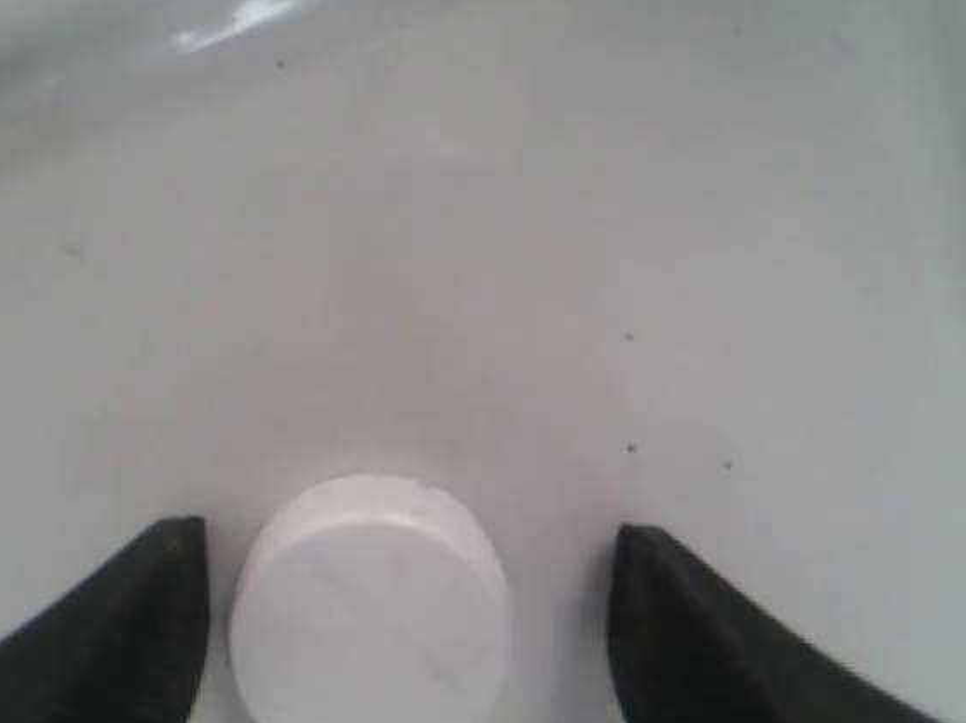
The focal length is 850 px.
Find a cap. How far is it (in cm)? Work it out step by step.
Pixel: (367, 644)
Edges: (229, 624), (509, 624)
Apparent size = 509 − 229 = 280 px
Actual size ≈ 3.6 cm
Depth = focal length × actual size / apparent size = 850 × 3.6 / 280 = 10.9 cm
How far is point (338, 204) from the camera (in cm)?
11.2
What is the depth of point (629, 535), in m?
0.11
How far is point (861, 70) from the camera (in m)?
0.11
